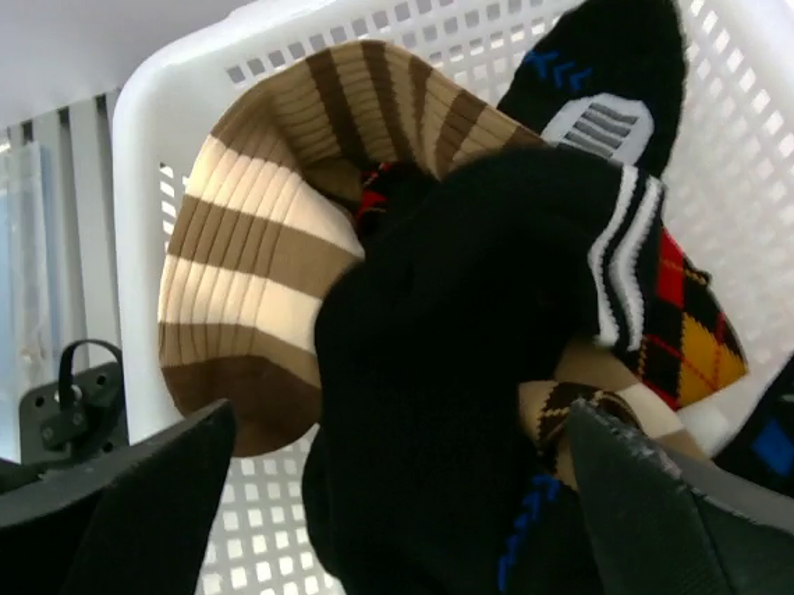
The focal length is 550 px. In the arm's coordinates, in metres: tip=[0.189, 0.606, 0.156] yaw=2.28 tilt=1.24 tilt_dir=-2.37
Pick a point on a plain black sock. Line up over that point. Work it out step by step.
Plain black sock: at (440, 461)
Where the gripper would land: (431, 451)
Offset right in the image ~ 0.003 m
Offset up in the image ~ -0.004 m
Image right, in the arm's axes = (cos(yaw), sin(yaw)) = (cos(2.28), sin(2.28)) = (-0.651, 0.759)
Image up, in the arm's axes = (-sin(yaw), cos(yaw)) = (-0.759, -0.651)
Move = offset right * image right + offset up * image up = 0.003 * (-0.651, 0.759) + (-0.004) * (-0.759, -0.651) = (0.001, 0.005) m
Target = tip + move = (0.189, 0.606) + (0.001, 0.005) = (0.190, 0.611) m
Distance to move = sqrt(0.001**2 + 0.005**2) = 0.005 m
Lined up before the move (within 0.02 m)? 0.005 < 0.02, so yes
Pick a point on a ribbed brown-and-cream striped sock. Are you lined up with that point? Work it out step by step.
Ribbed brown-and-cream striped sock: at (247, 277)
Where the gripper would land: (431, 451)
Offset right in the image ~ -0.068 m
Offset up in the image ~ 0.064 m
Image right, in the arm's axes = (cos(yaw), sin(yaw)) = (cos(2.28), sin(2.28)) = (-0.651, 0.759)
Image up, in the arm's axes = (-sin(yaw), cos(yaw)) = (-0.759, -0.651)
Move = offset right * image right + offset up * image up = -0.068 * (-0.651, 0.759) + 0.064 * (-0.759, -0.651) = (-0.004, -0.093) m
Target = tip + move = (0.189, 0.606) + (-0.004, -0.093) = (0.185, 0.513) m
Distance to move = sqrt((-0.004)**2 + (-0.093)**2) = 0.093 m
Lined up (within 0.02 m)? 0.093 >= 0.02, so no
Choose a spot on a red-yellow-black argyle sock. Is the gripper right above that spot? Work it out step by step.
Red-yellow-black argyle sock: at (686, 312)
Where the gripper would land: (431, 451)
Offset right in the image ~ 0.108 m
Offset up in the image ~ 0.059 m
Image right, in the arm's axes = (cos(yaw), sin(yaw)) = (cos(2.28), sin(2.28)) = (-0.651, 0.759)
Image up, in the arm's axes = (-sin(yaw), cos(yaw)) = (-0.759, -0.651)
Move = offset right * image right + offset up * image up = 0.108 * (-0.651, 0.759) + 0.059 * (-0.759, -0.651) = (-0.115, 0.044) m
Target = tip + move = (0.189, 0.606) + (-0.115, 0.044) = (0.074, 0.650) m
Distance to move = sqrt((-0.115)**2 + 0.044**2) = 0.123 m
Lined up (within 0.02 m)? 0.123 >= 0.02, so no
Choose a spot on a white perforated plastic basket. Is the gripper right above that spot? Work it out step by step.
White perforated plastic basket: at (163, 98)
Where the gripper would land: (431, 451)
Offset right in the image ~ -0.115 m
Offset up in the image ~ 0.153 m
Image right, in the arm's axes = (cos(yaw), sin(yaw)) = (cos(2.28), sin(2.28)) = (-0.651, 0.759)
Image up, in the arm's axes = (-sin(yaw), cos(yaw)) = (-0.759, -0.651)
Move = offset right * image right + offset up * image up = -0.115 * (-0.651, 0.759) + 0.153 * (-0.759, -0.651) = (-0.041, -0.187) m
Target = tip + move = (0.189, 0.606) + (-0.041, -0.187) = (0.148, 0.419) m
Distance to move = sqrt((-0.041)**2 + (-0.187)**2) = 0.191 m
Lined up (within 0.02 m)? 0.191 >= 0.02, so no
